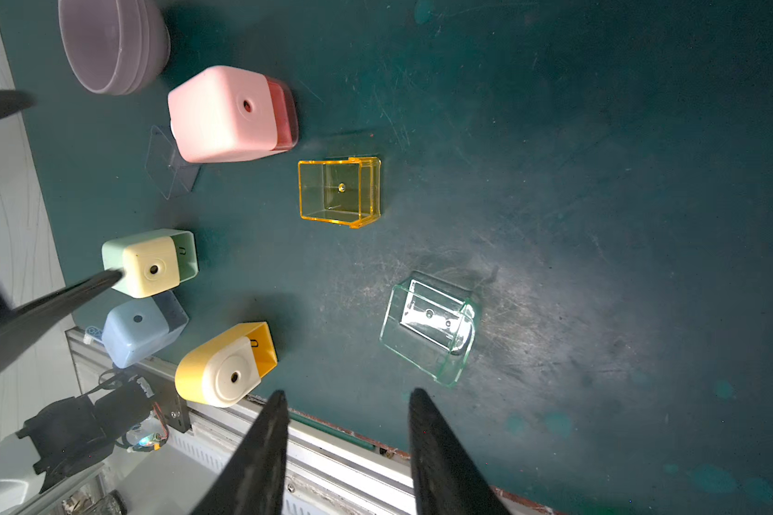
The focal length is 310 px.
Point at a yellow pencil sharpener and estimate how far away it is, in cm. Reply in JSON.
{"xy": [337, 183], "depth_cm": 26.6}
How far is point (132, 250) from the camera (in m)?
0.320
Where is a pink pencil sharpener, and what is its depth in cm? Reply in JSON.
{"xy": [233, 110], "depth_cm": 21.6}
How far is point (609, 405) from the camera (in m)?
0.194
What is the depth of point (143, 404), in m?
0.483
